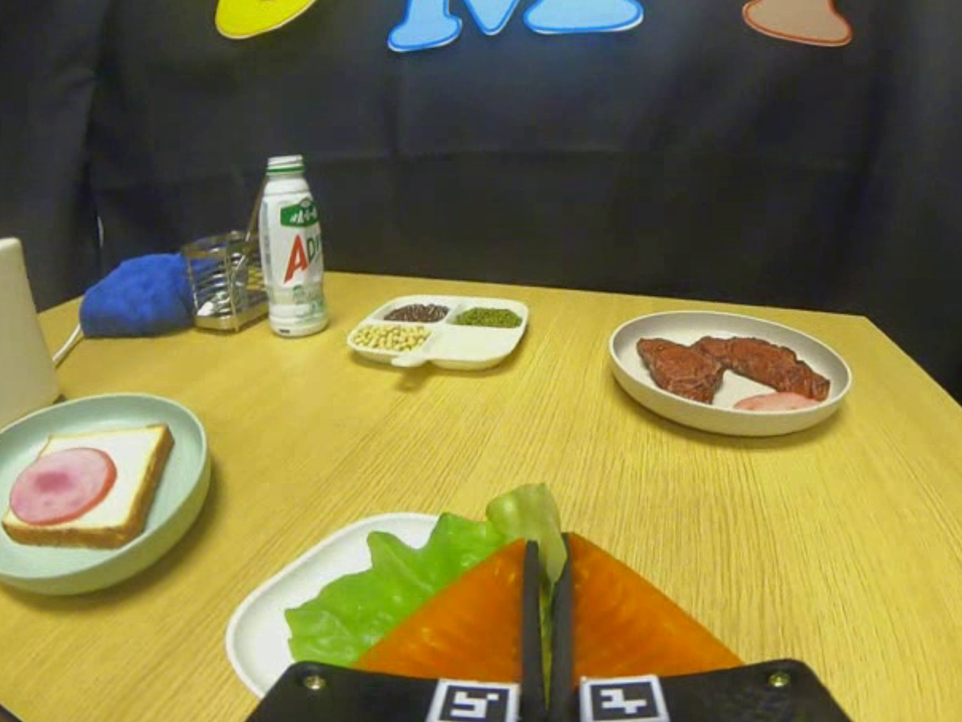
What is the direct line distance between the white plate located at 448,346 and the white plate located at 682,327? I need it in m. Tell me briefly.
Just about 0.233 m.
